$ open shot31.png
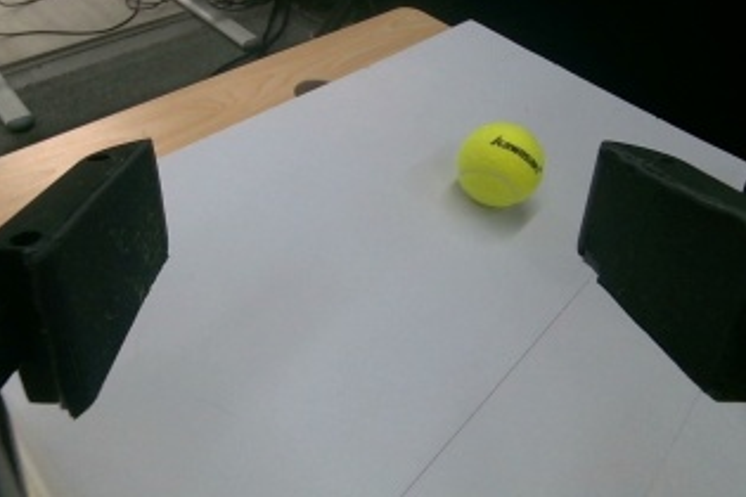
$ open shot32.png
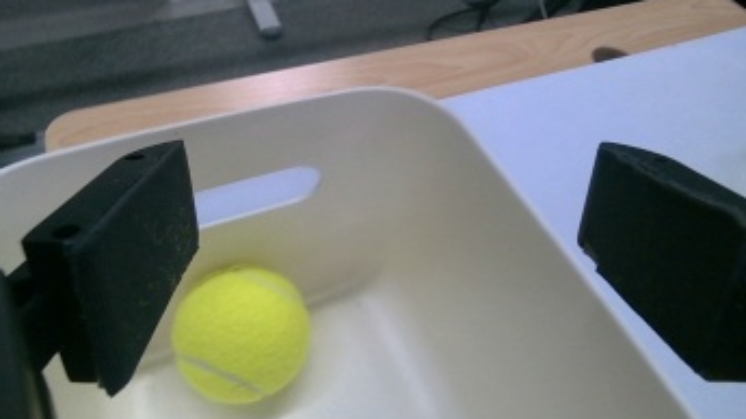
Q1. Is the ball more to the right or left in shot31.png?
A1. right

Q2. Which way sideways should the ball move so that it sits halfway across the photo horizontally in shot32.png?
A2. right

